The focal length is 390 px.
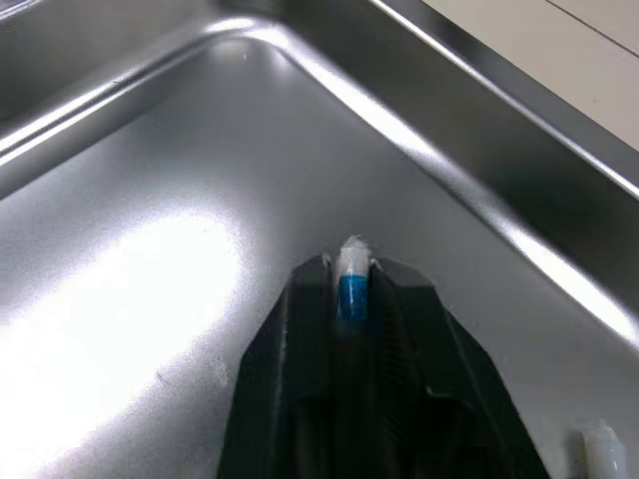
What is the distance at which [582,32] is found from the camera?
0.532ft

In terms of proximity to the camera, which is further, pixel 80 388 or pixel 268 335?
pixel 80 388

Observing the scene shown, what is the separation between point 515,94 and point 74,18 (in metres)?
0.135

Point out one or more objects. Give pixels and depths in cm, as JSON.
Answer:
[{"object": "blue-white capsule", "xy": [352, 291], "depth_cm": 9.6}]

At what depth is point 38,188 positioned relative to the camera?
0.374ft

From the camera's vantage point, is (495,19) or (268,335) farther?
(495,19)

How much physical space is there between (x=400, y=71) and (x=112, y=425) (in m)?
0.130

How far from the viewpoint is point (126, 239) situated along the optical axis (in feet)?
0.360

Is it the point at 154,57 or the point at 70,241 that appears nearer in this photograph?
the point at 70,241

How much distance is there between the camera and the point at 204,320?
102mm

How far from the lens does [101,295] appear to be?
0.103m

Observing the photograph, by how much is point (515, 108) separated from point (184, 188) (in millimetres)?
101

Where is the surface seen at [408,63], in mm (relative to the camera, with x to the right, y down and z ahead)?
(29, -58, 124)

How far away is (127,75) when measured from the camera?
127 millimetres

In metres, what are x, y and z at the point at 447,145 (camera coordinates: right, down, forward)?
(0.043, -0.032, 0.127)

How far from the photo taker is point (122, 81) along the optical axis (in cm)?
12.7

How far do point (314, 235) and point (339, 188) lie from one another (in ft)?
0.061

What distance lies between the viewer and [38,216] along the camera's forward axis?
0.110m
